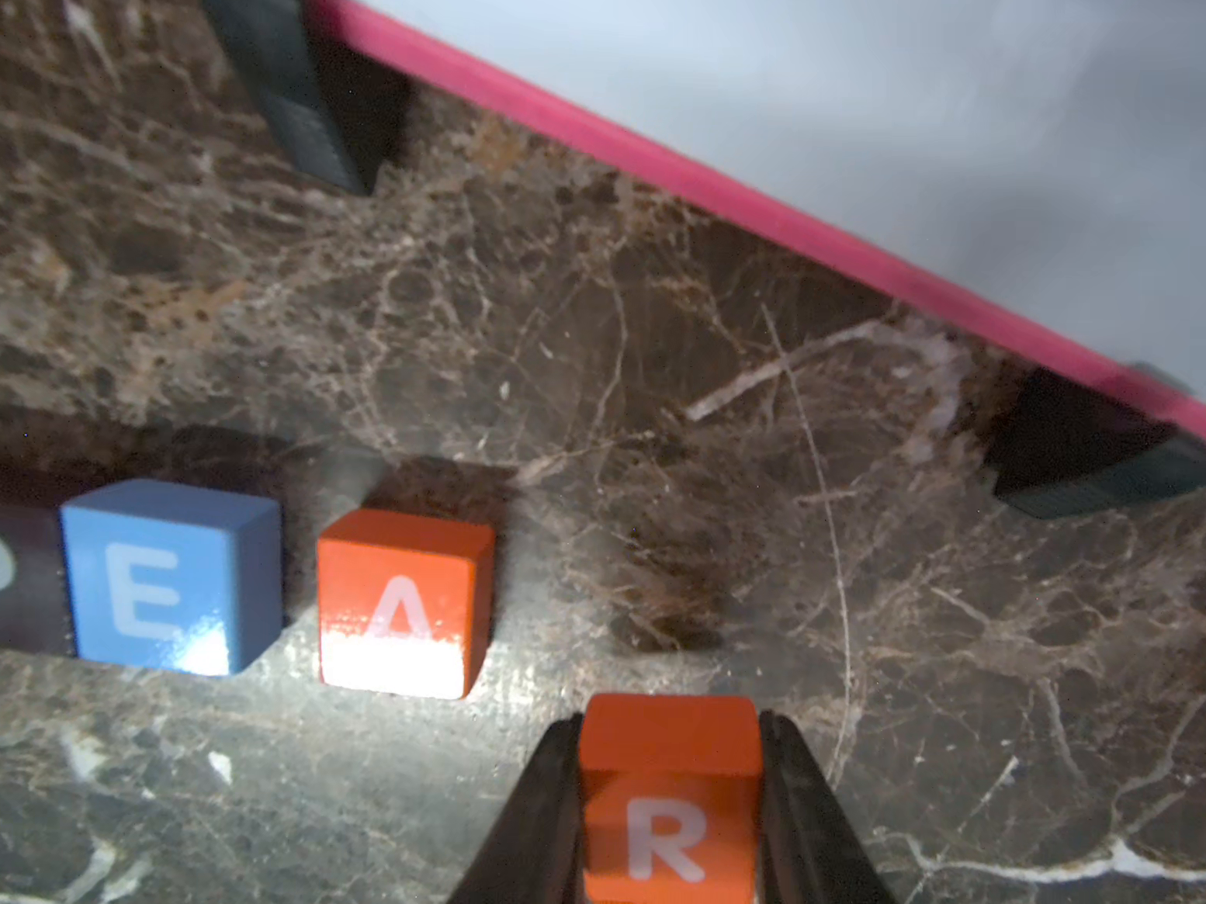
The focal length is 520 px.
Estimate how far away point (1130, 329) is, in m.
0.078
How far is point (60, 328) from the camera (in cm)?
10.0
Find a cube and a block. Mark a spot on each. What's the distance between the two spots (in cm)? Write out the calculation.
Cube: pixel (670, 753), depth ≈ 8.1 cm
Block: pixel (174, 549), depth ≈ 9.6 cm
Gap across the image ≈ 9.5 cm
Depth gap = 9.6 − 8.1 = 1.5 cm
Total distance = √(gap across the image² + depth gap²) = √(9.5² + 1.5²) = 9.6 cm
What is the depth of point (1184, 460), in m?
0.078
